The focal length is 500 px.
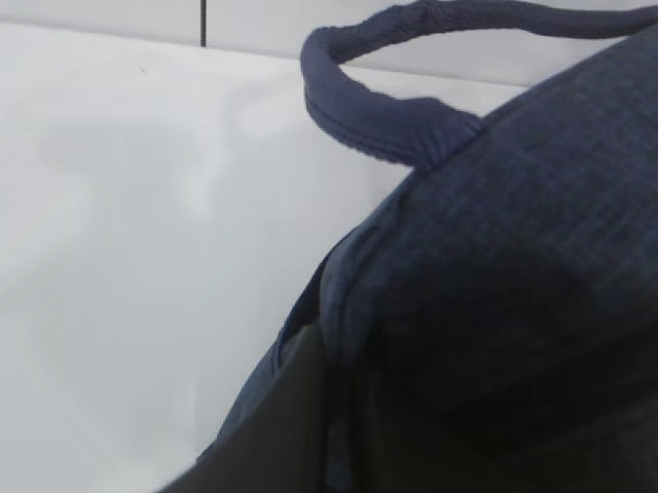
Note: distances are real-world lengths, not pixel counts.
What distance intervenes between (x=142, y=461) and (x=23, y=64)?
0.865ft

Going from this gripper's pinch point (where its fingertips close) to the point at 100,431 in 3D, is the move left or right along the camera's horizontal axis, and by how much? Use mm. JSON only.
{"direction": "left", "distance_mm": 105}

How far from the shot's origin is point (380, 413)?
0.263 feet

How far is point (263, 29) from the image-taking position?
36.2 centimetres

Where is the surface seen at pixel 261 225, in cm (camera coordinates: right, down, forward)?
(-4.1, -0.3, 30.5)

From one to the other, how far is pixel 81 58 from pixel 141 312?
0.633 ft

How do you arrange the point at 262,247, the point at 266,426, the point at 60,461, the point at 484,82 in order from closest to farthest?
1. the point at 266,426
2. the point at 60,461
3. the point at 262,247
4. the point at 484,82

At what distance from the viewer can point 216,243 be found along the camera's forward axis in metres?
0.29

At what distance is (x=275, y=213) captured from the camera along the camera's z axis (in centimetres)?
31.1

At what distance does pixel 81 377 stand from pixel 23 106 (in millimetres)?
180

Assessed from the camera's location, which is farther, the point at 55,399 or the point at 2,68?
the point at 2,68

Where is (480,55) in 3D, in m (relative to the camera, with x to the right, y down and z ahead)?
(0.117, -0.134, 0.392)

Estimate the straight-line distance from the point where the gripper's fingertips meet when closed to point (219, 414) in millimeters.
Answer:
146

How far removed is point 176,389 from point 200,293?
0.05 meters

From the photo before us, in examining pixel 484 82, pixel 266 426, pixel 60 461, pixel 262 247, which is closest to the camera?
pixel 266 426

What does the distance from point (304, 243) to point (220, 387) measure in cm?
9.6

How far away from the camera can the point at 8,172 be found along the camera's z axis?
290 mm

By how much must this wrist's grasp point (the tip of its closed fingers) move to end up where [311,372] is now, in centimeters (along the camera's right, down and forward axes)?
(-0.6, -0.6, -2.7)

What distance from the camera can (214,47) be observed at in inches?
14.73

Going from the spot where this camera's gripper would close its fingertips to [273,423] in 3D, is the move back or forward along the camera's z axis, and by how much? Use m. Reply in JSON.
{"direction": "back", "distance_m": 0.043}

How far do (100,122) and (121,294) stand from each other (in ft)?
0.40

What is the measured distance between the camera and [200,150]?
0.33m

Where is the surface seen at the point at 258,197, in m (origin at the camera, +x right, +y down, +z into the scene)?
(-0.044, -0.020, 0.315)

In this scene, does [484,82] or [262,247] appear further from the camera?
[484,82]

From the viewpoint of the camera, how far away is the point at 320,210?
12.57 inches

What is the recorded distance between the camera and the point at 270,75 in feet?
1.23

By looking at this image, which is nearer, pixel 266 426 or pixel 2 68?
pixel 266 426
